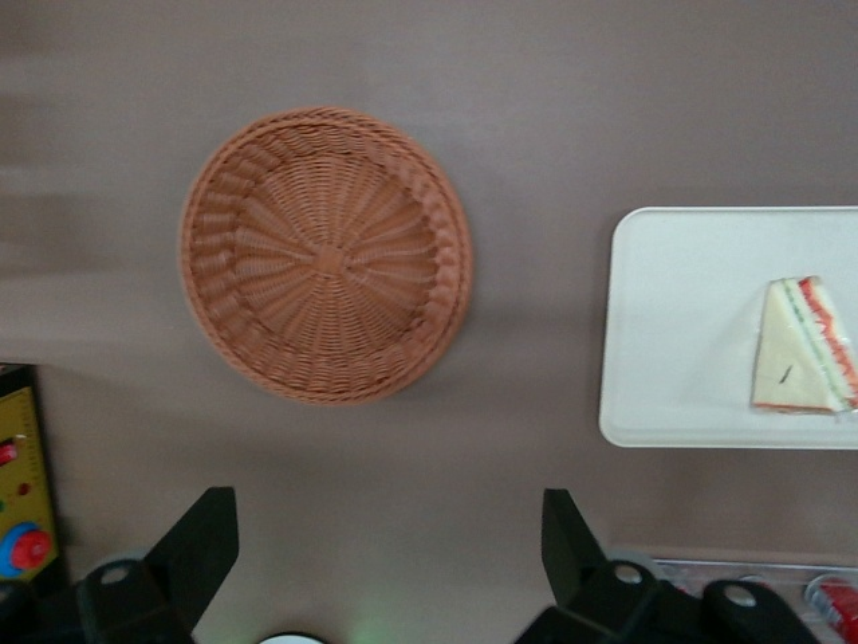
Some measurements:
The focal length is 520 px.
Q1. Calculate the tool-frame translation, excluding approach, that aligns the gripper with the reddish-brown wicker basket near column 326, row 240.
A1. left: 97 mm, up: 80 mm

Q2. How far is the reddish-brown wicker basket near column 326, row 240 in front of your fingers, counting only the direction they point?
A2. approximately 403 mm

